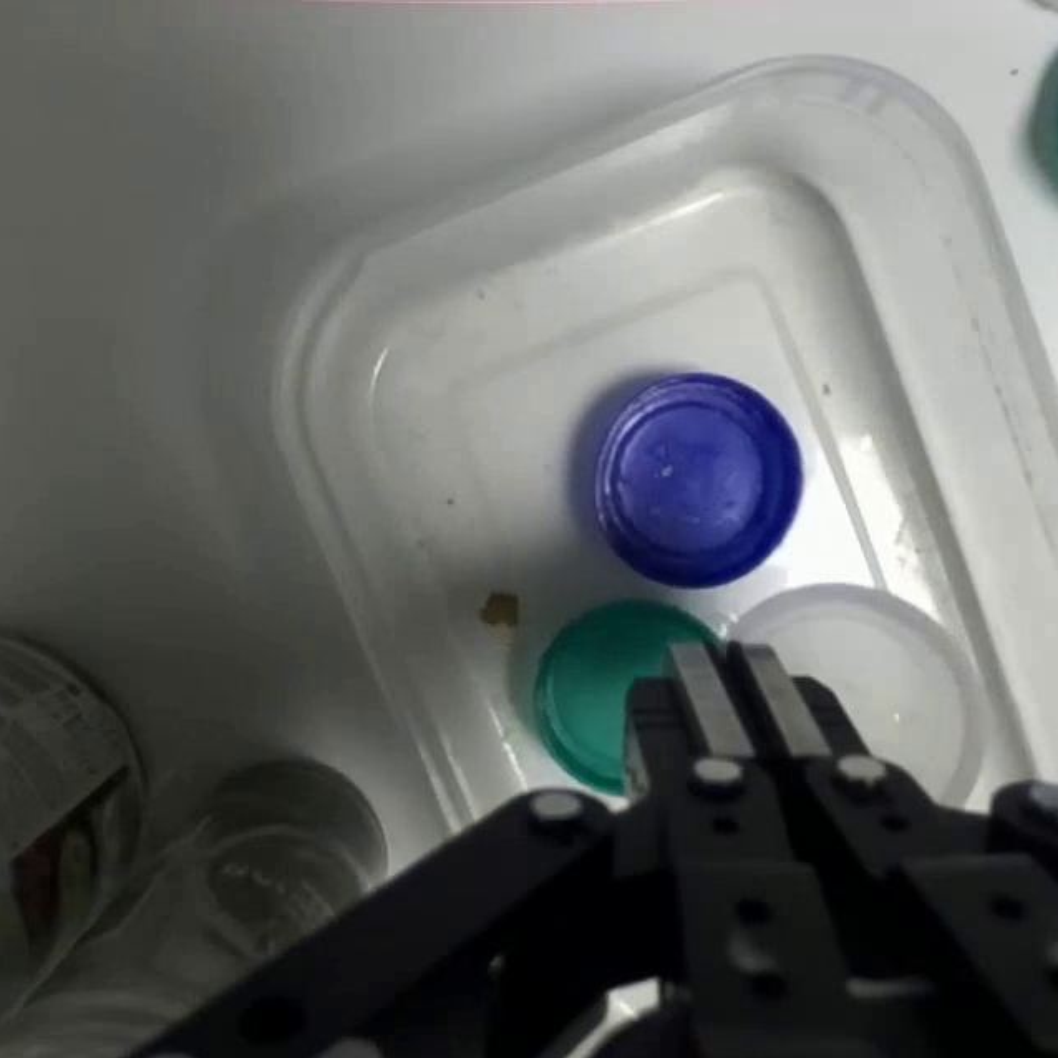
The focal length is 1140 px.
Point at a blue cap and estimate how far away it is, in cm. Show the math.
Pixel: (697, 483)
Edges: (698, 373), (698, 587)
Size in pixels = 587 - 373 = 214 px
Real size ~ 4.1 cm
Distance from the camera = focal length * real size / size in pixels = 1140 * 4.1 / 214 = 21.8 cm
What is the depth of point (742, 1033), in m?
0.080
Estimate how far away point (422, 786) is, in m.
0.237
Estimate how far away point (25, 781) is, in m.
0.188
